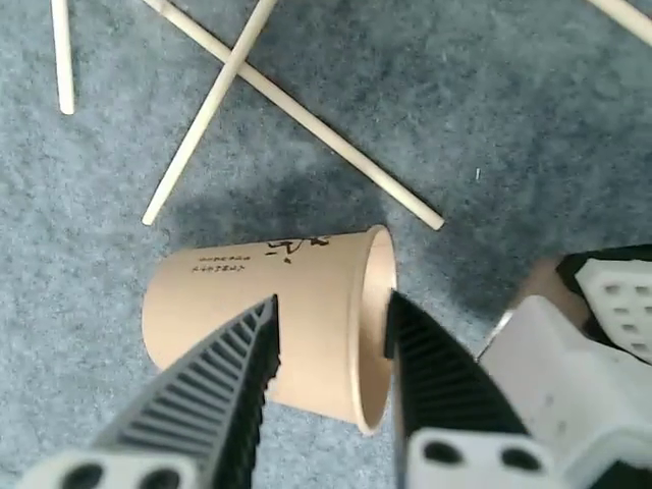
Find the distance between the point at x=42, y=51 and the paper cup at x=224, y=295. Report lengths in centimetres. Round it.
~15 centimeters
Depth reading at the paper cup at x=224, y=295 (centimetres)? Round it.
~16 centimeters
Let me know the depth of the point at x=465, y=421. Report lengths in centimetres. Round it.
~8 centimeters
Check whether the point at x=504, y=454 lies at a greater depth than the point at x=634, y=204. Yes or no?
no
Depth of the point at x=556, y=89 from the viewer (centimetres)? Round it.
~17 centimeters
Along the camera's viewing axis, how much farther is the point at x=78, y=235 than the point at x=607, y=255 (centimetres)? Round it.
~5 centimeters
